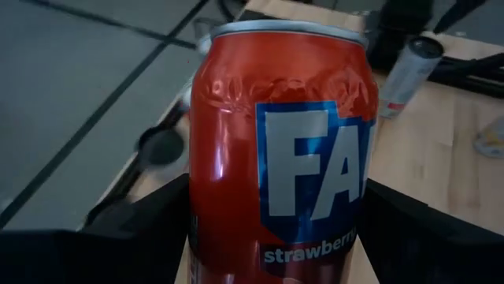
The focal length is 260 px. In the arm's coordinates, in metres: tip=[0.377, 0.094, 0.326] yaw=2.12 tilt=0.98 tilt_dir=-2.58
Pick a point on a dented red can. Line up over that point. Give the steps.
Dented red can: at (280, 150)
Where the gripper would land: (277, 189)
Error right in the image ≈ -0.002 m
Error up in the image ≈ -0.011 m (as if seen from straight overhead; perspective puts the point's pixel above the landing spot)
Image right, in the arm's axes = (cos(yaw), sin(yaw)) = (cos(2.12), sin(2.12)) = (-0.522, 0.853)
Image up, in the arm's axes = (-sin(yaw), cos(yaw)) = (-0.853, -0.522)
Move = error right · image right + error up · image up = -0.002 · (-0.522, 0.853) + (-0.011) · (-0.853, -0.522) = (0.010, 0.004) m
Goal = tip + move = (0.377, 0.094) + (0.010, 0.004) = (0.387, 0.098) m
Distance to move = √(0.010² + 0.004²) = 0.011 m
Lined up before moving (within 0.02 m)? 0.011 < 0.02, so yes
